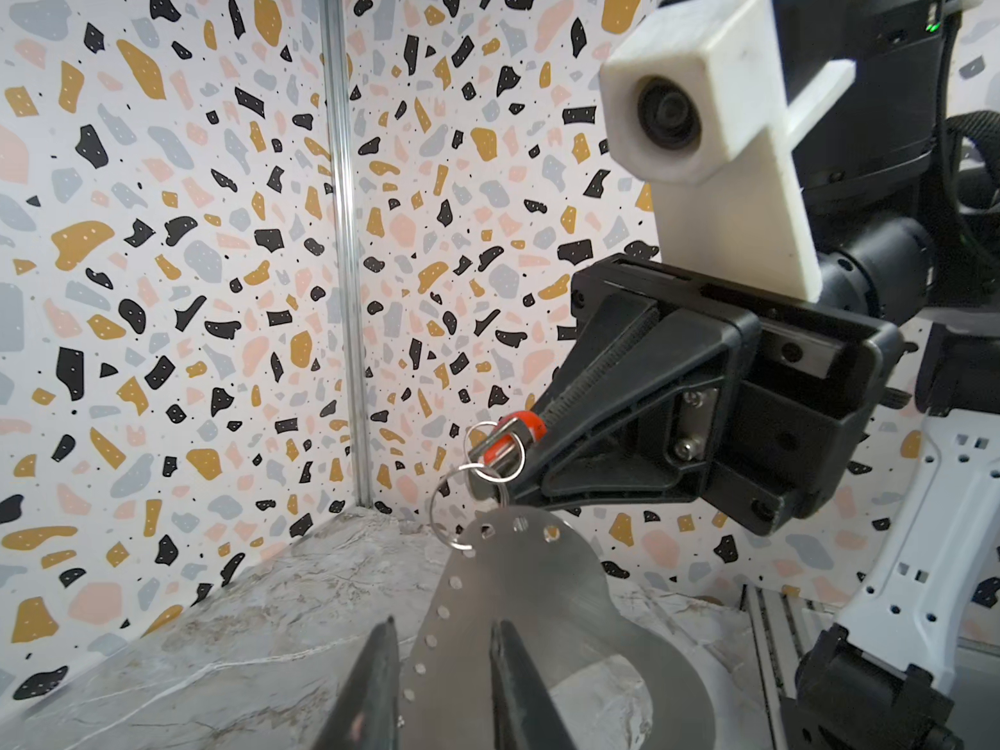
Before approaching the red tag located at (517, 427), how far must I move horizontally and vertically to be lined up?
2.3 centimeters to the right and 2.4 centimeters up, then it's aligned.
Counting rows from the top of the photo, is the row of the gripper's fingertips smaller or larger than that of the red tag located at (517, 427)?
The row number is larger for the gripper's fingertips.
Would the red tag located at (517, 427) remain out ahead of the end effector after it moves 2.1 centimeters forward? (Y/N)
Y.
